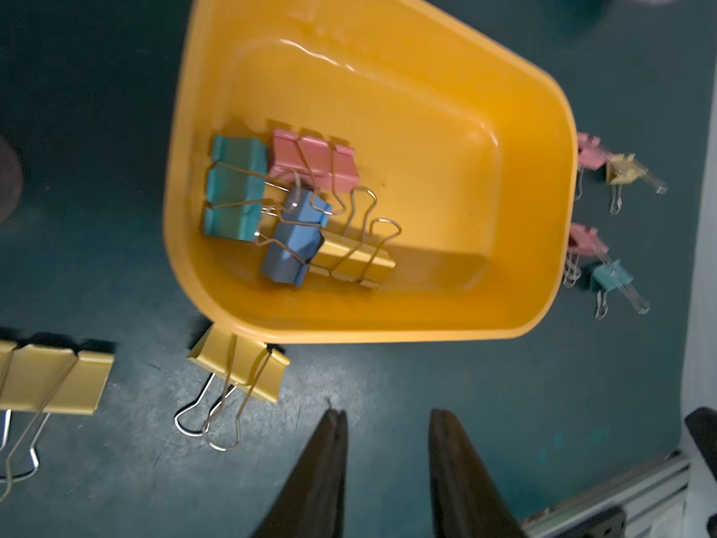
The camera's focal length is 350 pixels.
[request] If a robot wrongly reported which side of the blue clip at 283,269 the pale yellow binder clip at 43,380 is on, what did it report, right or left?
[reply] right
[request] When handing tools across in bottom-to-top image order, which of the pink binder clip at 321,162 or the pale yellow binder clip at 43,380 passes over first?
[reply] the pale yellow binder clip
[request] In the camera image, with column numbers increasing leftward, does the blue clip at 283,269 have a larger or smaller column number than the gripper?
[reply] larger
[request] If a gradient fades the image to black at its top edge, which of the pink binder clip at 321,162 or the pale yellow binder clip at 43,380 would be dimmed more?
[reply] the pink binder clip
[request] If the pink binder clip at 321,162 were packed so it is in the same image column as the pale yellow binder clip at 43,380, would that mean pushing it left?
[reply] yes
